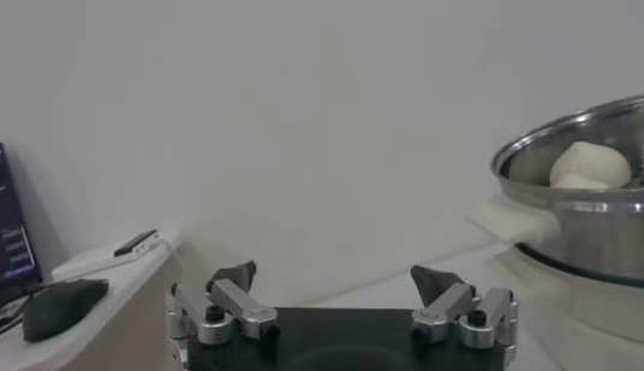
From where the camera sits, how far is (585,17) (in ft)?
2.013

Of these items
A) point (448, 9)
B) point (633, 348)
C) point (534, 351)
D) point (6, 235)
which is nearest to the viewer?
point (633, 348)

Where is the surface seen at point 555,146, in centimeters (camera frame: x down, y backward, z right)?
(-4.5, -46.2, 27.3)

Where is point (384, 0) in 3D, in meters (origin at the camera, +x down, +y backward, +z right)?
(-0.292, -0.618, 0.099)

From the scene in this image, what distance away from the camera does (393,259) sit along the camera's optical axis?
2.327 feet

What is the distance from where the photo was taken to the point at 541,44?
0.626 meters

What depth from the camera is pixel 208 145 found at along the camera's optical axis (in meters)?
0.670

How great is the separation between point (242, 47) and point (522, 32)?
449mm

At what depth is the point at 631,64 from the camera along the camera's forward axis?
0.623 m

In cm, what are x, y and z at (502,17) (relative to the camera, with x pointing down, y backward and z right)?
(-26.6, -62.0, 28.5)

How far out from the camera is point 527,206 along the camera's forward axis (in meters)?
0.346

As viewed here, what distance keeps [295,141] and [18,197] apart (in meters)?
0.491

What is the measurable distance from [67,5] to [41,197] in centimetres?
33.0

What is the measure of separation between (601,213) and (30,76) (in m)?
0.802

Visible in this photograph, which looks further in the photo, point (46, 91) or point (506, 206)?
point (46, 91)

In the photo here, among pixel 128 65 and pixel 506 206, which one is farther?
pixel 128 65

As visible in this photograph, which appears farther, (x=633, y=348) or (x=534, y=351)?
(x=534, y=351)

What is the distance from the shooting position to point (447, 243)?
702mm

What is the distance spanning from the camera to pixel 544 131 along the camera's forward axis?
0.466m

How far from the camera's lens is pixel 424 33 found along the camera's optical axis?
0.628 metres

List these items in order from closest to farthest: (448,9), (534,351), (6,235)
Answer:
(534,351)
(448,9)
(6,235)

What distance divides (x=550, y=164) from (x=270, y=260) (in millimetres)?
465

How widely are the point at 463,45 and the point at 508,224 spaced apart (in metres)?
0.394
